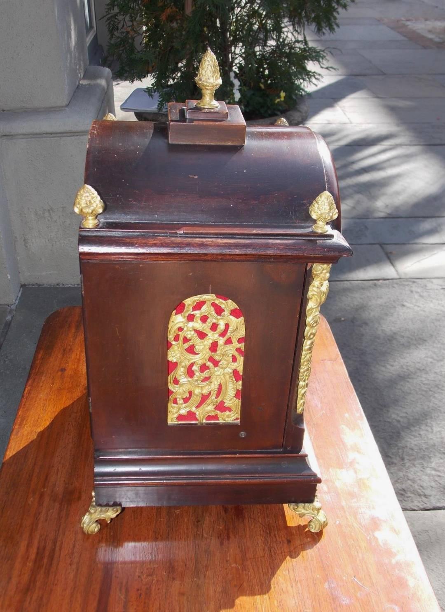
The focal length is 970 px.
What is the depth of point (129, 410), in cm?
123.9
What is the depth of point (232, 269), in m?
1.15
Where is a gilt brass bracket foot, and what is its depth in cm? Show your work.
Location: (98, 516)
Endpoints: (81, 527), (120, 505)
Size in pixels = sqrt((120 - 81)**2 + (527 - 505)**2) = 45 px
Real size ~ 5.8 cm
Distance from the camera = focal length * real size / size in pixels = 970 * 5.8 / 45 = 125.0 cm
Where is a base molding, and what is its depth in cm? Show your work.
Location: (204, 479)
Endpoints: (94, 481), (319, 479)
Size in pixels = sqrt((319 - 94)**2 + (481 - 479)**2) = 225 px
Real size ~ 29.7 cm
Distance from the camera = focal length * real size / size in pixels = 970 * 29.7 / 225 = 128.0 cm
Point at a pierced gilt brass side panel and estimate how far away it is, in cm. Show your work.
Location: (205, 360)
Endpoints: (202, 423), (210, 293)
Size in pixels = sqrt((210 - 202)**2 + (423 - 293)**2) = 130 px
Real size ~ 16.2 cm
Distance from the camera = focal length * real size / size in pixels = 970 * 16.2 / 130 = 120.9 cm
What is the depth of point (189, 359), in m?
1.21
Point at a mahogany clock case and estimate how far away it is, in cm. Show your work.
Location: (179, 262)
Endpoints: (189, 504), (213, 145)
Size in pixels = sqrt((213 - 189)**2 + (504 - 145)**2) = 360 px
Real size ~ 43.0 cm
Distance from the camera = focal length * real size / size in pixels = 970 * 43.0 / 360 = 115.9 cm
